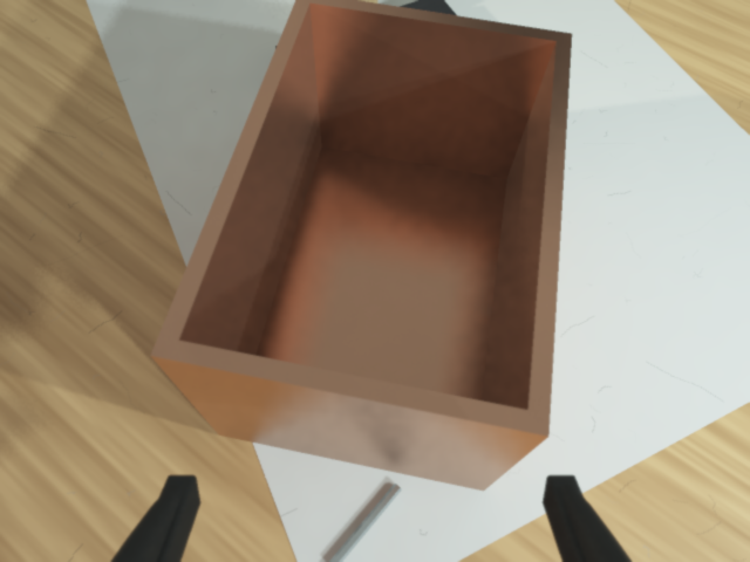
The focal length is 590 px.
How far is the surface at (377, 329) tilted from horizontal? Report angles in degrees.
About 0 deg.

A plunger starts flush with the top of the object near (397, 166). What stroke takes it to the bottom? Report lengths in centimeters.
About 8.8cm.

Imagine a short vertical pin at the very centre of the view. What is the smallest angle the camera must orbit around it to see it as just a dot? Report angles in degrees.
About 28 deg.

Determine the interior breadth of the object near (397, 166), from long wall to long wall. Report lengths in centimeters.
About 10.2cm.

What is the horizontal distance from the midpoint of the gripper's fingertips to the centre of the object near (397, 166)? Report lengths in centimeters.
About 10.9cm.

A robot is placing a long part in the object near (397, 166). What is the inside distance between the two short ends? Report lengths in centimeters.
About 15.4cm.

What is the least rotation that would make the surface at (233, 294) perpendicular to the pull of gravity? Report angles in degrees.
About 90 deg.

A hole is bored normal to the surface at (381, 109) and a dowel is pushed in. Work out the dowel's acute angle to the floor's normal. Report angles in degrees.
About 90 deg.

